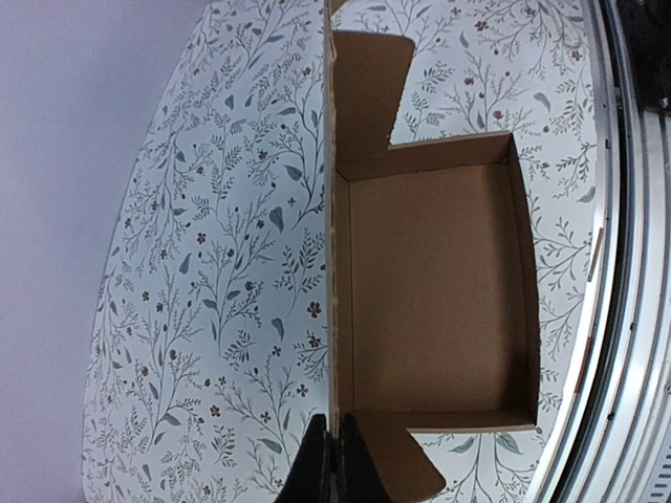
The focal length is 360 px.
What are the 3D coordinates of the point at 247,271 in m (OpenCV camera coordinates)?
(-0.105, 0.032, 0.435)

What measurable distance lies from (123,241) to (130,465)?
15.42 inches

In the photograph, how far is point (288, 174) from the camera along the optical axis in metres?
0.44

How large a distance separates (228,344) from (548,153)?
43.6cm

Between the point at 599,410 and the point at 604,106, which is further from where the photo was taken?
the point at 604,106

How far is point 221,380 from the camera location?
1.380 feet

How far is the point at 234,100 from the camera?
511mm

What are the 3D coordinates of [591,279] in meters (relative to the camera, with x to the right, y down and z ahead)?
(0.263, 0.034, 0.298)

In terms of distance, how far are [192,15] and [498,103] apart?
627mm

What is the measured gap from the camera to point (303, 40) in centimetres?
48.4

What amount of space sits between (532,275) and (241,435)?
1.237 feet

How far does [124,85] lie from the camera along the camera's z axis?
1.703 feet

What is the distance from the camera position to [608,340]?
279 millimetres

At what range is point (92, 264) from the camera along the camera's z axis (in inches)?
21.16

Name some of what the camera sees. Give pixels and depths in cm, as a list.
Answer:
- box [431,299]: 33.8 cm

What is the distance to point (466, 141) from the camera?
1.000 feet

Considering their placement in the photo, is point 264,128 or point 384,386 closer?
point 384,386

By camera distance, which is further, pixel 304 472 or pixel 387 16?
pixel 387 16
